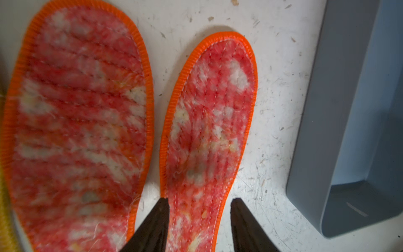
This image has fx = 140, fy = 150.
the red-speckled insole seen at (209, 122) alignment move from the gripper's centerline (cm; use signs: + is right and down)	[1, -4]
the red-speckled insole seen at (209, 122) distance along gripper axis (cm)	4
